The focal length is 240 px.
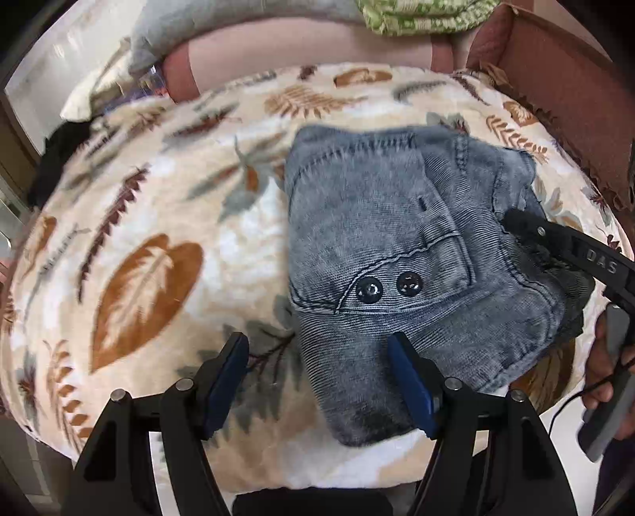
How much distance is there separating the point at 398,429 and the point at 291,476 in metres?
0.086

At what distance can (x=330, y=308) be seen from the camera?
12.9cm

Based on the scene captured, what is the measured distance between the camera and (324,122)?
0.283m

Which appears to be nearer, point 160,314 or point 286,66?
point 160,314

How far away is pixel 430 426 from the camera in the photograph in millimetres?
61

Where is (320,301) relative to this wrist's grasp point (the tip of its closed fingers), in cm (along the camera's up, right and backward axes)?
(1.9, 0.2, -0.2)

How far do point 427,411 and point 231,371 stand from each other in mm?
75

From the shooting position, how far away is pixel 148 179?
26.3 cm

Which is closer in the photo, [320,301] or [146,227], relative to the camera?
[320,301]

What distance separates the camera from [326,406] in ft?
0.367

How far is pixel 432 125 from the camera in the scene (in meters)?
0.274

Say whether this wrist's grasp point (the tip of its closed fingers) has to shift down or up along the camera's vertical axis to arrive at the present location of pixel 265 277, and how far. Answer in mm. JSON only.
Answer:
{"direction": "up", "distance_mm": 31}

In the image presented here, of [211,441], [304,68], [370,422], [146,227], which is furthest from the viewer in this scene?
[304,68]

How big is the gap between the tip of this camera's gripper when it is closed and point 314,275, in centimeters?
3.4

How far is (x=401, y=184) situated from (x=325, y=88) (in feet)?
1.138

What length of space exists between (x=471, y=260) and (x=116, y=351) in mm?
276

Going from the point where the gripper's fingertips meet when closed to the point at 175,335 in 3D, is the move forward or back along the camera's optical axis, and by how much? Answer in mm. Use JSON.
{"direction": "forward", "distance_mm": 23}

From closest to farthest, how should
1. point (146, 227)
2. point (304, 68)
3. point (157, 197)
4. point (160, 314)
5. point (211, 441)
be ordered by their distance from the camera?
1. point (211, 441)
2. point (160, 314)
3. point (146, 227)
4. point (157, 197)
5. point (304, 68)

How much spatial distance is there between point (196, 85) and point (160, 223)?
18.95 inches

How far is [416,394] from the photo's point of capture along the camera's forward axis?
7.5 cm

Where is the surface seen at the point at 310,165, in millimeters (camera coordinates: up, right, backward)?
(77, -5, -163)

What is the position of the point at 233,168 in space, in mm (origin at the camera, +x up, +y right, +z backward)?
(121, -96, -250)

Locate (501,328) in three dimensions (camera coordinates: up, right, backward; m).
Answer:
(-0.031, 0.105, -0.106)

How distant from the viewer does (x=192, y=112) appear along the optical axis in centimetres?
36.4

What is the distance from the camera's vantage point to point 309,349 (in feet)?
0.420

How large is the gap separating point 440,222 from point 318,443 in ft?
0.510
